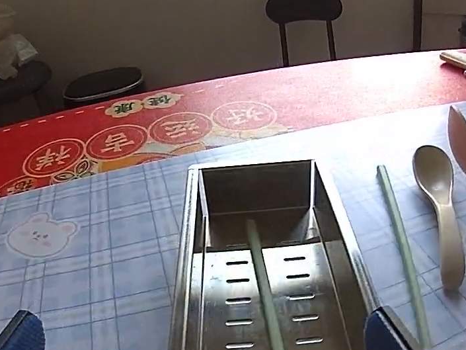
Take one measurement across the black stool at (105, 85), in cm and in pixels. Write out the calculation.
Physical size ≈ 22.3 cm
Edge pixels: (63, 95), (142, 77)
Size in the image = √((142 - 63)² + (95 - 77)²) = 81 px
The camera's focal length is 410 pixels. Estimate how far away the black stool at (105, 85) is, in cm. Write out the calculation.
Depth = focal length · physical size / size in the image = 410 · 22.3 / 81 = 112.9 cm
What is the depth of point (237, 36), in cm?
122.9
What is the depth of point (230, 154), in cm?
38.4
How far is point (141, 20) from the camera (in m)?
1.142
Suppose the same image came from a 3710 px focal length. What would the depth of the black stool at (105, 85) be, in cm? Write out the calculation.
Depth = focal length · physical size / size in the image = 3710 · 22.3 / 81 = 1021.4 cm
